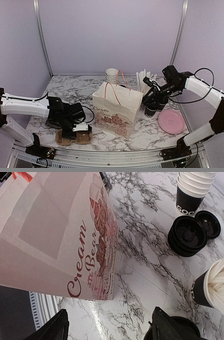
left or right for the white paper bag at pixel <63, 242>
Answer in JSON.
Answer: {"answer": "left"}
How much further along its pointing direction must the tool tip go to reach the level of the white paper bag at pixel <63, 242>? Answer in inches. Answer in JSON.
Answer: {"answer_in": 1.2}
